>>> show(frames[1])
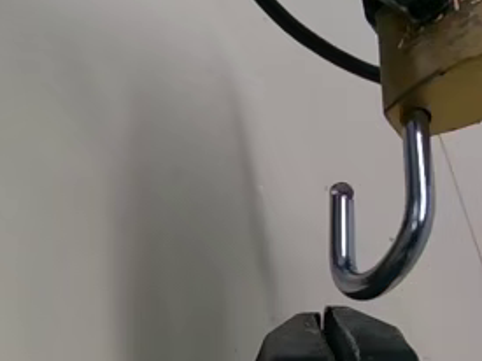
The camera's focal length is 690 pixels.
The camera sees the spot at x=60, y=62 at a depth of 0.330 metres.
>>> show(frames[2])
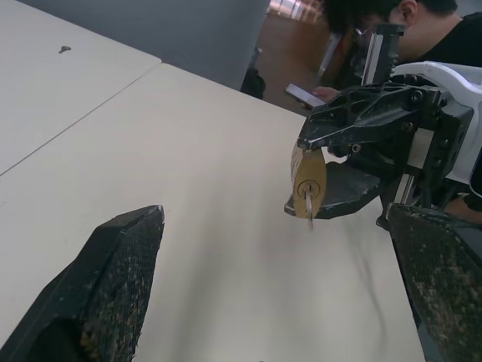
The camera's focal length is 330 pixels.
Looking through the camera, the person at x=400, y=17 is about 0.731 metres away.
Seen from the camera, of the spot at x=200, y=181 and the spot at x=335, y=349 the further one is the spot at x=200, y=181.
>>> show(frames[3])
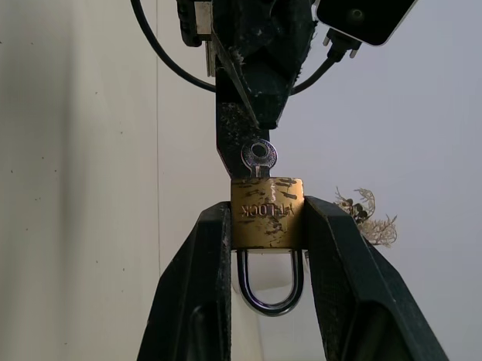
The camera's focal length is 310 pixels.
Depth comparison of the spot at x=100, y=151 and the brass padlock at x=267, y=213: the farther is the spot at x=100, y=151.
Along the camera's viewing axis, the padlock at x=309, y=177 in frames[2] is 0.116 metres out.
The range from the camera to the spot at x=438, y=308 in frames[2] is 0.074 metres.
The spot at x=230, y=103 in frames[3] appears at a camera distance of 0.124 metres.
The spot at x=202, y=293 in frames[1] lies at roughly 0.282 metres from the camera.
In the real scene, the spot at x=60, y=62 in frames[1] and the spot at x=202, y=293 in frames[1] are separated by 0.130 metres, point to point.
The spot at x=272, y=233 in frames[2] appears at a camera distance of 0.314 metres.
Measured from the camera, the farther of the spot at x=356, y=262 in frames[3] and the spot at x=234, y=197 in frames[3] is the spot at x=234, y=197 in frames[3].
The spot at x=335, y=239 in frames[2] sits 0.338 metres from the camera.
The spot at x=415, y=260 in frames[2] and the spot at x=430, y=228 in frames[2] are 0.012 metres apart.
